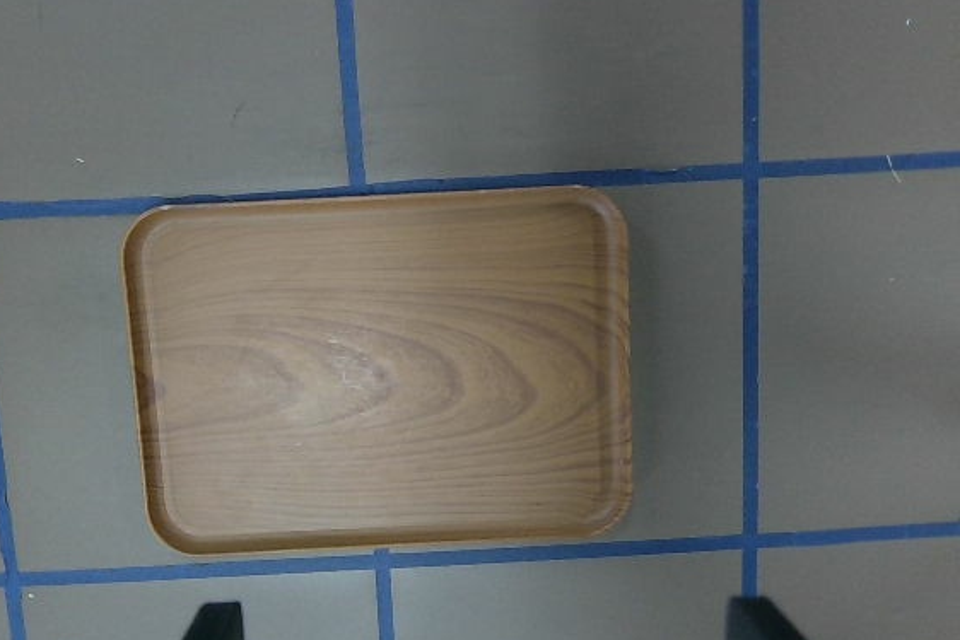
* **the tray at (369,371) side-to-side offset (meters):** left by 0.05
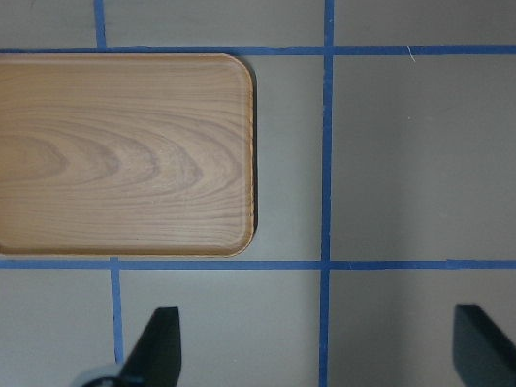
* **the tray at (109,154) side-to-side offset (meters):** left by 0.20
